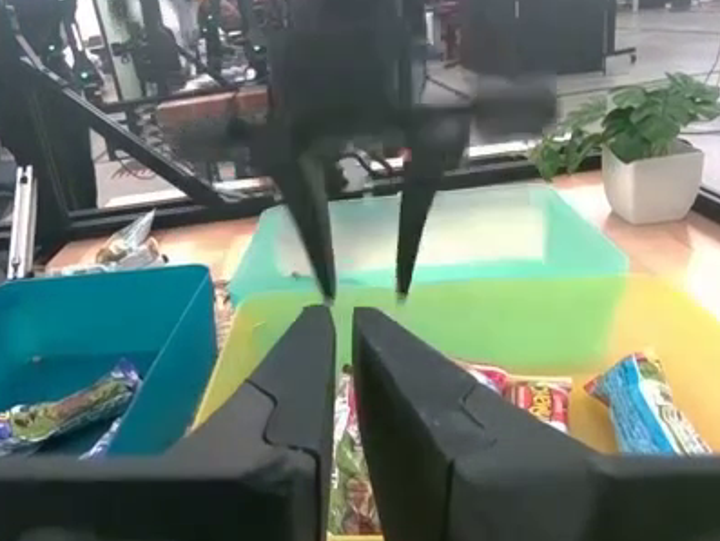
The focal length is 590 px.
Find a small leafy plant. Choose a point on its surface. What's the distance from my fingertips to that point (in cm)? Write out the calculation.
Where the fingertips would meet: at (353, 343), depth ~ 10.9 cm
Small leafy plant: at (644, 115), depth ~ 51.4 cm
Ahead = object depth - fingertip depth = 51.4 - 10.9 = 40.5 cm
Right of the fingertips ~ 29.7 cm
Down from the fingertips ~ -13.1 cm
Distance = sqrt(ahead**2 + right**2 + down**2) = sqrt(40.5**2 + 29.7**2 + (-13.1)**2) = 51.9 cm
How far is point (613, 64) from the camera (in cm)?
398.3
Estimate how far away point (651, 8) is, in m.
4.063
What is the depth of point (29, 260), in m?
0.698
